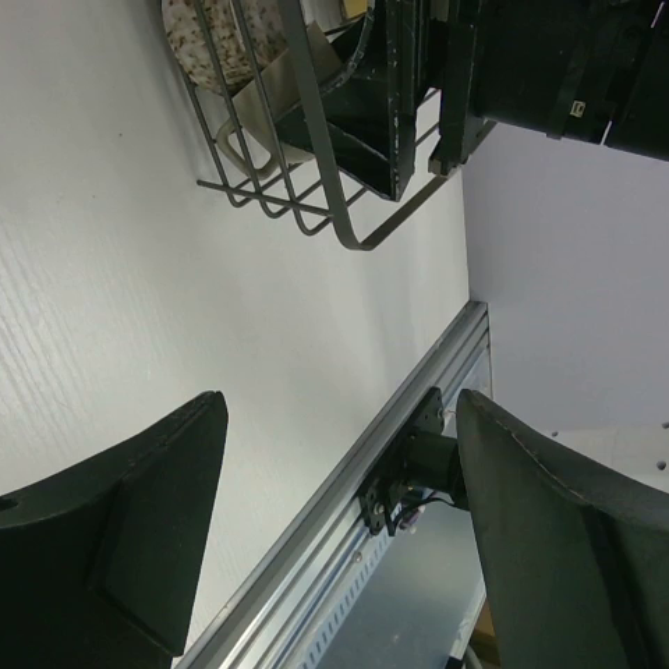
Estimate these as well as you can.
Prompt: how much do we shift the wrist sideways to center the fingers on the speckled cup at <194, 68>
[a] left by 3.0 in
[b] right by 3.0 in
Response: [a]

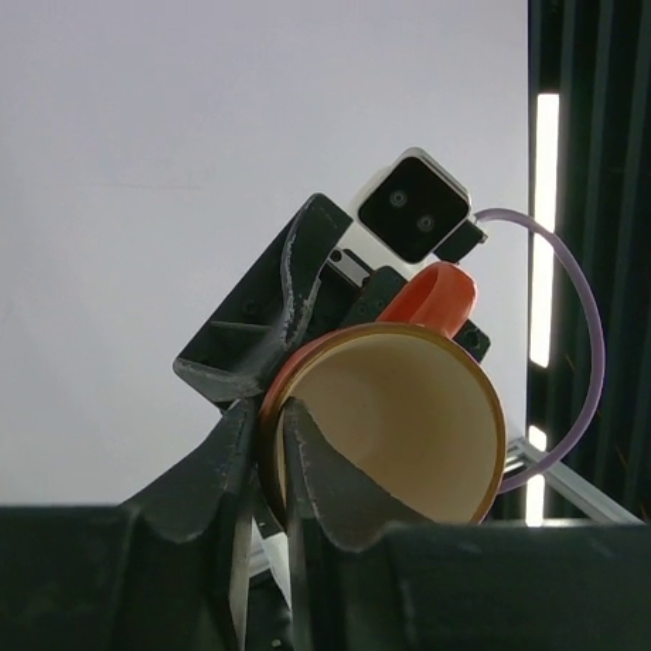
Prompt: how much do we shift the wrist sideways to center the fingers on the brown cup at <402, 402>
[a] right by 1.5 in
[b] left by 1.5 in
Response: [a]

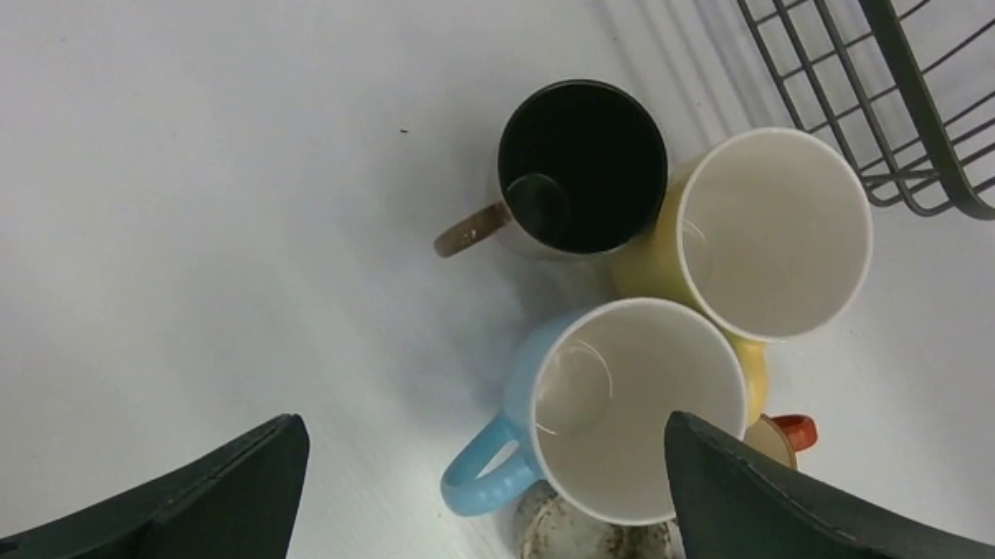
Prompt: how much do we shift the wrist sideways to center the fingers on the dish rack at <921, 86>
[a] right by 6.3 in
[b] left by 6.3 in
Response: [a]

